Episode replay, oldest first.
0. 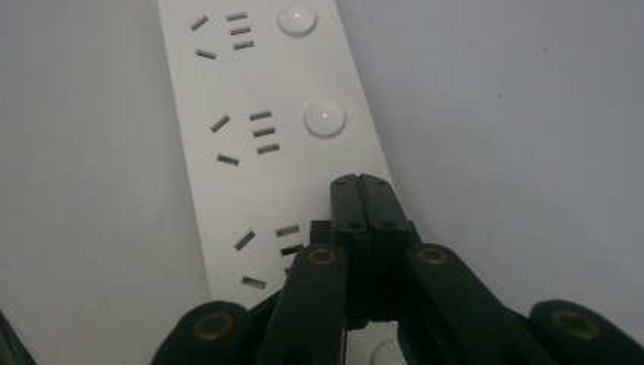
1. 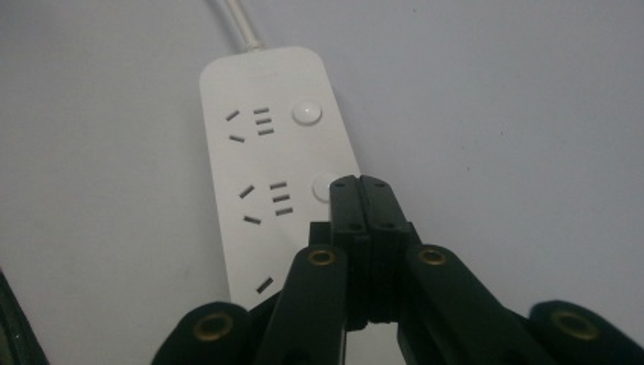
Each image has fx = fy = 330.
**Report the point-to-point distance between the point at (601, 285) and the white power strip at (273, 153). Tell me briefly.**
I'd say 0.185 m.

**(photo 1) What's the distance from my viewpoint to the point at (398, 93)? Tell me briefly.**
It's about 0.217 m away.

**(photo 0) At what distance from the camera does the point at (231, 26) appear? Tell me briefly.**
I'd estimate 0.125 m.

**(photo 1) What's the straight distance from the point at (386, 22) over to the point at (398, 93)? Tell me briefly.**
Close to 0.067 m.

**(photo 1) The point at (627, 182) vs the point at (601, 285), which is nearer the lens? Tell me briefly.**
The point at (601, 285) is closer to the camera.

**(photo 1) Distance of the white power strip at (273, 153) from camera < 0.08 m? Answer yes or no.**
no

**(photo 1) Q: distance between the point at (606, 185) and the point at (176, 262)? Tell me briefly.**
The distance is about 0.250 m.

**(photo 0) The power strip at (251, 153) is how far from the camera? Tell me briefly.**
The depth is 0.114 m.

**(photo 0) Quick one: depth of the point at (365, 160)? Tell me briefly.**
The point at (365, 160) sits about 0.114 m away.

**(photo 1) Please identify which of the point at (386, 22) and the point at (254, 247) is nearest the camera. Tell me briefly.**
I'd say the point at (254, 247).

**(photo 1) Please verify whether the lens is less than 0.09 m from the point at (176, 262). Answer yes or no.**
no

